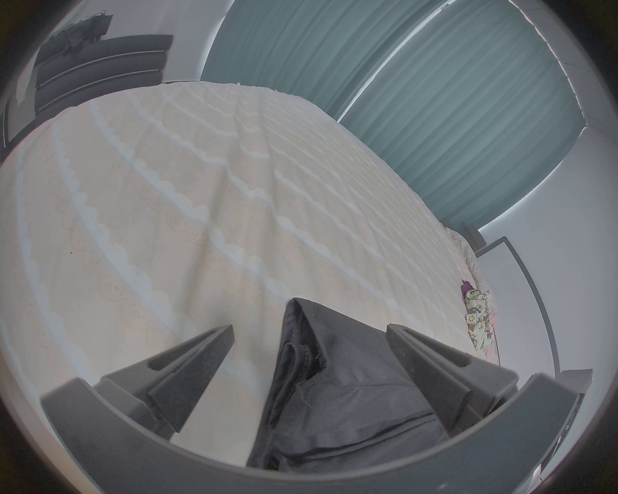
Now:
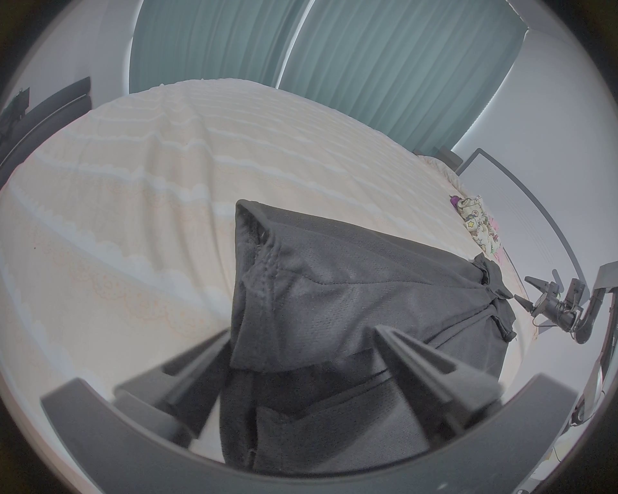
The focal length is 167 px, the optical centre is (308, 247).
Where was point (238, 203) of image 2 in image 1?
[295, 299]
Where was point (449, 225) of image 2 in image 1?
[451, 318]
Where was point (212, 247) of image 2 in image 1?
[263, 332]
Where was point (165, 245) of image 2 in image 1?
[223, 319]
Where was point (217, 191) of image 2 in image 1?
[274, 268]
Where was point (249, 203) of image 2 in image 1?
[304, 301]
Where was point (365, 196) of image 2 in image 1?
[389, 289]
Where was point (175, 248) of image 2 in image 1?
[232, 325]
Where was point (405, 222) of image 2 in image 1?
[413, 318]
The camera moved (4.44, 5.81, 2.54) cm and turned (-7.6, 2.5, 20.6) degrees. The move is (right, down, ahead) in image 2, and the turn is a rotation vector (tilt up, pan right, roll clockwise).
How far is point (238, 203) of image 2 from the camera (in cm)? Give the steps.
In image 1: (295, 299)
Lens distortion: small
With the camera's turn undone = (295, 299) rotated by (7.6, -2.5, -20.6) degrees = (303, 279)
Parallax in y = 279 - 203 = 76 px
Pixels from centre = 279 - 247 = 32 px
Depth = (focal length · move down - pixels from centre · move ahead) / parallax = (167 · 5.81 - 32 · 2.54) / 76 = (970.27 - 81.28) / 76 = 888.99 / 76 = 11.7 cm
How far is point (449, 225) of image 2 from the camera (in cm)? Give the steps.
In image 1: (451, 318)
Lens distortion: too large to triangulate
Depth ≈ 34.8 cm
